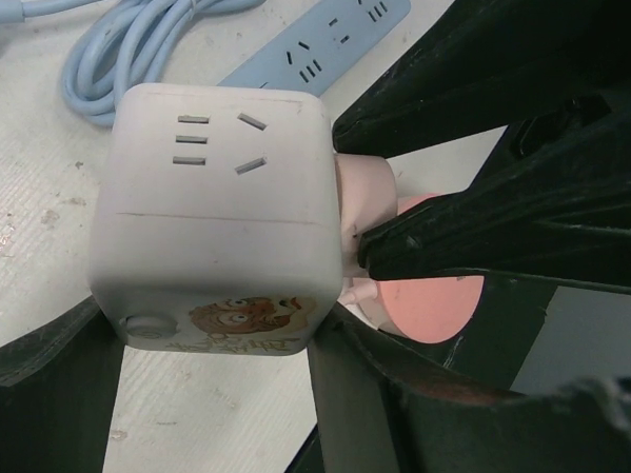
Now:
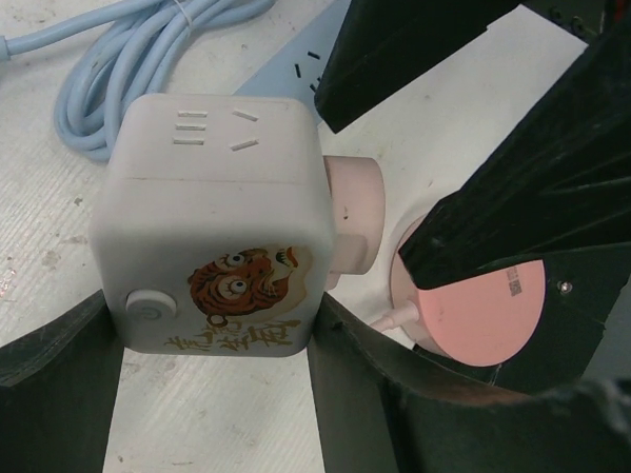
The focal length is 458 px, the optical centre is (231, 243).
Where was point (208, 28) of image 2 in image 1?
[207, 14]
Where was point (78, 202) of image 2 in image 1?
[79, 166]
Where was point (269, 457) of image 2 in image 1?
[248, 420]
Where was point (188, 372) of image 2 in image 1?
hidden
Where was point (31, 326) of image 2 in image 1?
[27, 281]
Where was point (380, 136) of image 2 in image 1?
hidden
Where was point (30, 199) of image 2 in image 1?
[32, 159]
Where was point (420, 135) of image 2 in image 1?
hidden
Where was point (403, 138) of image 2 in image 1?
hidden
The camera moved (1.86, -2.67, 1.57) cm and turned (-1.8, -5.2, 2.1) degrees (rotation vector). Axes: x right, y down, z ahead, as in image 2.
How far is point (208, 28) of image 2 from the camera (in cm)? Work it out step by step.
Same point in image 1: (207, 14)
Lens distortion: small
Without the rotation = (207, 14) rotated by (1.8, 5.2, -2.1) degrees = (240, -4)
Shift in x = 240 - 208 = 32 px
Pixels from centre = 240 - 231 = 9 px
Depth = (focal length * move right - pixels from centre * move ahead) / shift = (458 * 1.86 - 9 * 1.57) / 32 = (851.88 - 14.13) / 32 = 837.75 / 32 = 26.2 cm
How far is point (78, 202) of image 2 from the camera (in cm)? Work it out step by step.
Same point in image 1: (79, 166)
Lens distortion: small
Without the rotation = (79, 166) rotated by (1.8, 5.2, -2.1) degrees = (120, 158)
Shift in y = 158 - 202 = -44 px
Pixels from centre = 158 - 243 = -85 px
Depth = (focal length * move down - pixels from centre * move ahead) / shift = (458 * (-2.67) - (-85) * 1.57) / (-44) = (-1222.86 - (-133.45)) / (-44) = -1089.41 / (-44) = 24.8 cm
